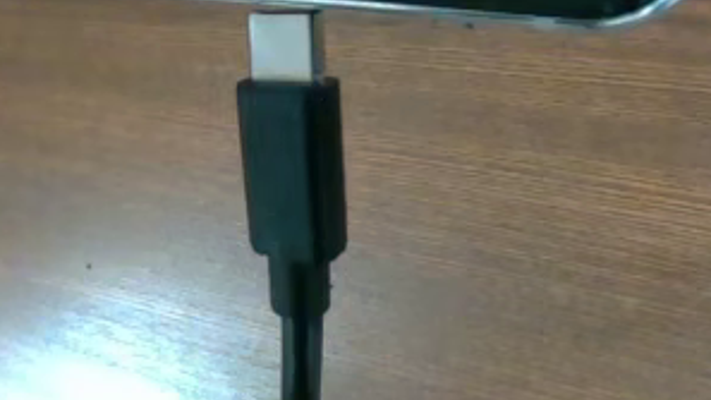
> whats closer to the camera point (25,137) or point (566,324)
point (566,324)
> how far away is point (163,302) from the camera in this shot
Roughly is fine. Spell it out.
eighteen inches
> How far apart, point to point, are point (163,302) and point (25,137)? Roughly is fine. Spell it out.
six inches
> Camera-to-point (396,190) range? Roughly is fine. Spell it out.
fifteen inches
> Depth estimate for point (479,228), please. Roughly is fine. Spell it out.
fourteen inches
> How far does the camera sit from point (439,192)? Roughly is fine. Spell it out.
fifteen inches
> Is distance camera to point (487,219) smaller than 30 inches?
yep
